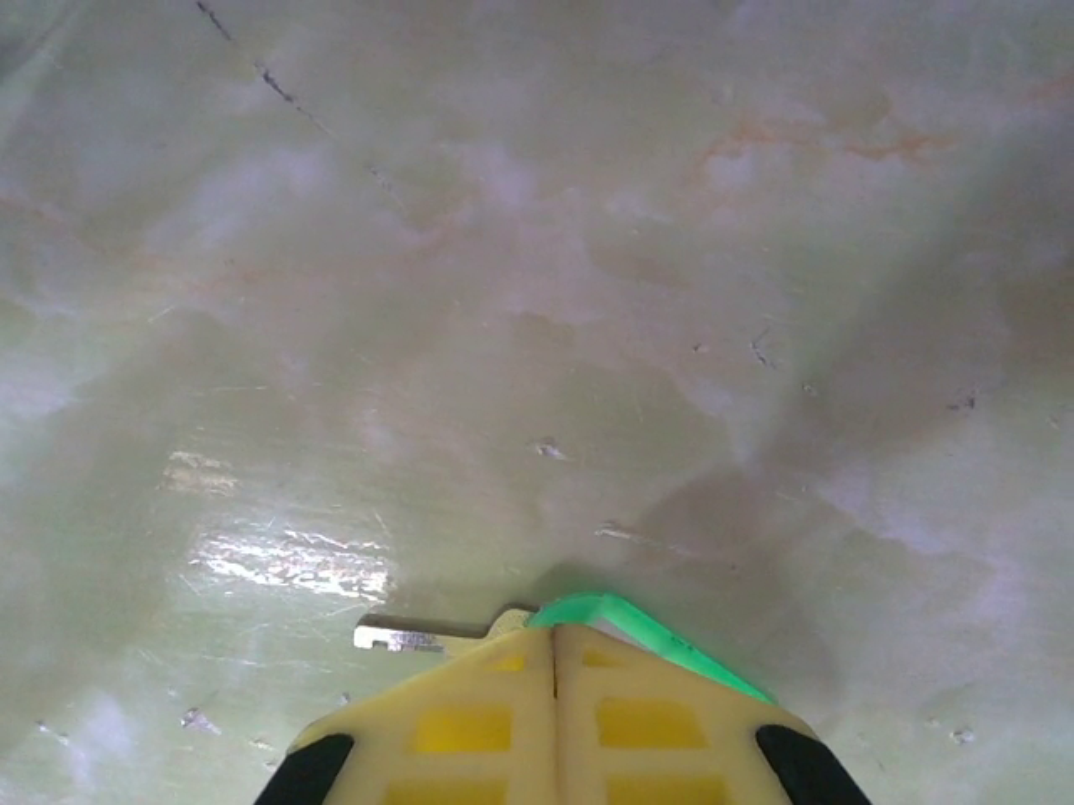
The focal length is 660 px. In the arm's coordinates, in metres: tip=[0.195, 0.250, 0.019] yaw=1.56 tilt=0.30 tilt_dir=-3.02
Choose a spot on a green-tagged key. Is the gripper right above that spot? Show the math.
Green-tagged key: at (646, 629)
Where the gripper would land: (555, 627)
Error right in the picture ~ 0.014 m
Error up in the picture ~ -0.001 m
Picture right, in the arm's axes = (cos(yaw), sin(yaw)) = (cos(1.56), sin(1.56)) = (0.011, 1.000)
Picture up, in the arm's axes = (-sin(yaw), cos(yaw)) = (-1.000, 0.011)
Move = error right * picture right + error up * picture up = 0.014 * (0.011, 1.000) + (-0.001) * (-1.000, 0.011) = (0.001, 0.014) m
Target = tip + move = (0.195, 0.250) + (0.001, 0.014) = (0.196, 0.264) m
Distance to move = sqrt(0.001**2 + 0.014**2) = 0.014 m
Lined up (within 0.02 m)? 0.014 < 0.02, so yes
